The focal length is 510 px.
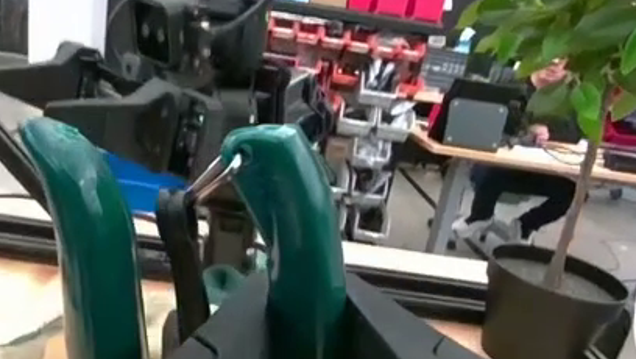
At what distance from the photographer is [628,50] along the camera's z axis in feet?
1.214

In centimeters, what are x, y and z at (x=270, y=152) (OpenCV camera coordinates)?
(-0.9, -0.5, 8.8)

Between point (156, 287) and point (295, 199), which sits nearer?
point (295, 199)

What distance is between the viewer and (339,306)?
0.087 metres

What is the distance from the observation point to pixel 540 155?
2.291 meters

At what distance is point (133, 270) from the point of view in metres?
0.093

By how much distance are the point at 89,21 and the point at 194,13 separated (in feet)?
16.037

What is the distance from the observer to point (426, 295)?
1.875ft

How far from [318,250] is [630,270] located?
3675mm

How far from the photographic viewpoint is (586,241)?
365.1 cm

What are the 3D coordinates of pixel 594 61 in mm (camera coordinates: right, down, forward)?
(200, -85, 401)

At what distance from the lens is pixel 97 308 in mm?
88

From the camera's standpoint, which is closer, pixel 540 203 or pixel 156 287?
pixel 156 287

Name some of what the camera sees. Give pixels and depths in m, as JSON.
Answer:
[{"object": "shears", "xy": [292, 261], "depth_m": 0.085}]

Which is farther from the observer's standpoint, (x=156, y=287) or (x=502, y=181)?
(x=502, y=181)

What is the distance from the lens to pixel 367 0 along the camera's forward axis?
202.5cm

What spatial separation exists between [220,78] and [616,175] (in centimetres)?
227.8

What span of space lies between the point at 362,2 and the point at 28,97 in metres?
1.832
